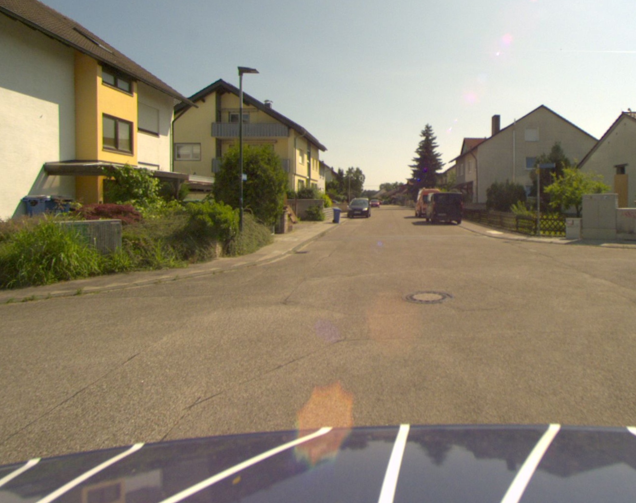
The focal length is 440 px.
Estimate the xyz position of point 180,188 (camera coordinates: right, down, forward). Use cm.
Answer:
(-574, -283, 2085)

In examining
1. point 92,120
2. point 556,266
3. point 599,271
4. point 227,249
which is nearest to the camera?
point 599,271

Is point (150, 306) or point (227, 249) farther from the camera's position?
point (227, 249)

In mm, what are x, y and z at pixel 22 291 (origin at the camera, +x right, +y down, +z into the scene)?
(-5086, 642, 9287)

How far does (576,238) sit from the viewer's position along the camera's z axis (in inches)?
569

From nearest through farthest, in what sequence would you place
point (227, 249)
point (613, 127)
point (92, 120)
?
point (227, 249) < point (92, 120) < point (613, 127)

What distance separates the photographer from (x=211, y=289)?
29.6 ft

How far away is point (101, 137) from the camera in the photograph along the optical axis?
1794 cm

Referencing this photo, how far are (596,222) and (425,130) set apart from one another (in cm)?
5865

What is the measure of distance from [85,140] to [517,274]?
1597 cm

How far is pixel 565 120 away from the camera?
3665cm

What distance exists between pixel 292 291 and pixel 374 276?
6.44ft

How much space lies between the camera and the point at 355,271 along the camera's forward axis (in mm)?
10260

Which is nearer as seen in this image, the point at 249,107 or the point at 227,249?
the point at 227,249

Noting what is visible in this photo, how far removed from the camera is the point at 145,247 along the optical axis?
11.0 meters

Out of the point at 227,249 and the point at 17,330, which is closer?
the point at 17,330

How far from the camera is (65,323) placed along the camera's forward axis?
719 centimetres

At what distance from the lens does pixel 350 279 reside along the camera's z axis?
370 inches

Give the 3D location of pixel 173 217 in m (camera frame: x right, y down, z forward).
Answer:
(-4.22, -1.11, 14.83)

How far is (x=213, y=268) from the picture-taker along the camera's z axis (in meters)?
11.2

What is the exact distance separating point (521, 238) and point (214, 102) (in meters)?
27.8

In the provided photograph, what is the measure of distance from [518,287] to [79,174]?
48.2ft

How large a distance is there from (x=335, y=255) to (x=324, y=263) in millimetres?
1625
